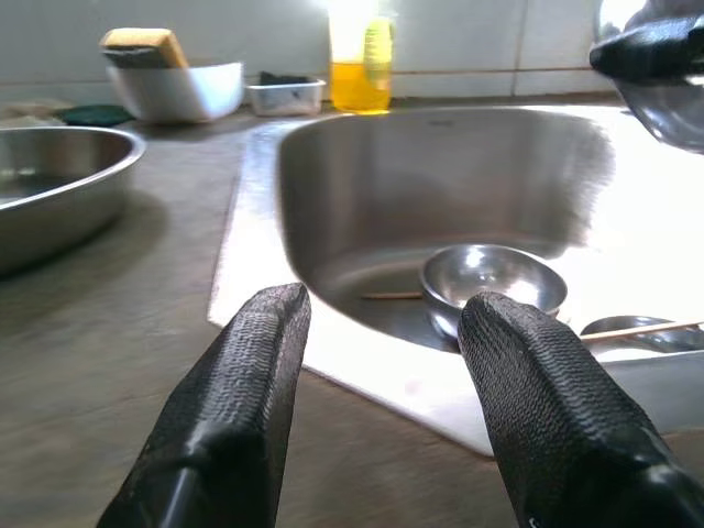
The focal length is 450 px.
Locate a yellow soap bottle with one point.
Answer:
(361, 61)
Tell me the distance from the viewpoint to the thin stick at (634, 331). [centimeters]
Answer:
42.5cm
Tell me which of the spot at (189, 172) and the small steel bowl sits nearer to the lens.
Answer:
the spot at (189, 172)
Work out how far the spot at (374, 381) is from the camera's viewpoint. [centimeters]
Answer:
12.3cm
